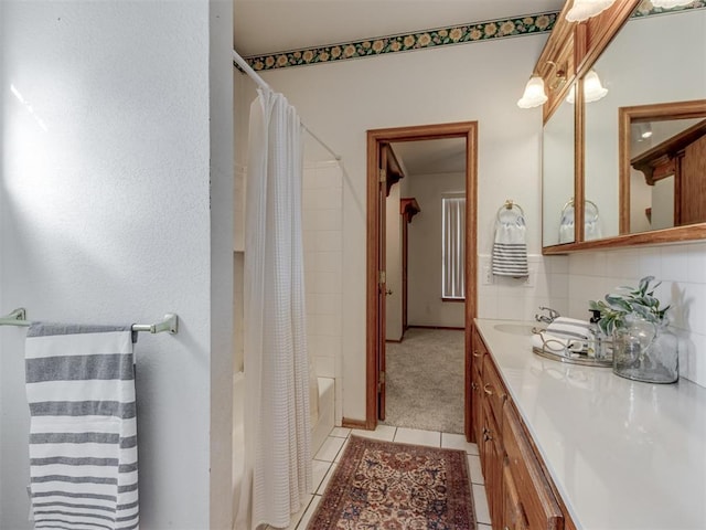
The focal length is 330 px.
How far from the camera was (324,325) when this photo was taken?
2426 millimetres

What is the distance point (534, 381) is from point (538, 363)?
22 cm

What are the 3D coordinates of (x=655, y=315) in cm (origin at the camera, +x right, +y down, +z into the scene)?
(96, 16, 106)

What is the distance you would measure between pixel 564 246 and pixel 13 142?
225cm

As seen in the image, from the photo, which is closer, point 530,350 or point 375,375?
point 530,350

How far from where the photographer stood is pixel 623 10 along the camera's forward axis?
122 cm

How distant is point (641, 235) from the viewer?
106 cm

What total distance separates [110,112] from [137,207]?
0.27 metres

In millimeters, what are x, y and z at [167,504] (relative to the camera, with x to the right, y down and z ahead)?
(-493, 633, 882)

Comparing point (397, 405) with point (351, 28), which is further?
point (397, 405)

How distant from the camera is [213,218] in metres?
0.85

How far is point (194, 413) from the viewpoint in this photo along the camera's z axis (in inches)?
33.5

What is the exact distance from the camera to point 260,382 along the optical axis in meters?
1.36

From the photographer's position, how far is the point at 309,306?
96.7 inches

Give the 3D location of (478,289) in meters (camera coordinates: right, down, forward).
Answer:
(0.84, 0.17, 2.22)

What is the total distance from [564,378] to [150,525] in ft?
4.17

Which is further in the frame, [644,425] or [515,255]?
[515,255]

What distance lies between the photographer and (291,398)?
145 centimetres

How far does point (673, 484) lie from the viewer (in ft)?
1.80

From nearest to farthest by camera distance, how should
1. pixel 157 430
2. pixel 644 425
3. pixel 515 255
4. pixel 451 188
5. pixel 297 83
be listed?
pixel 644 425, pixel 157 430, pixel 515 255, pixel 297 83, pixel 451 188

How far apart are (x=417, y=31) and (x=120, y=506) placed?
9.20 ft

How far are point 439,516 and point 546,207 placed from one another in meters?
1.79

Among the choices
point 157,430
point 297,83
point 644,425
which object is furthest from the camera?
point 297,83
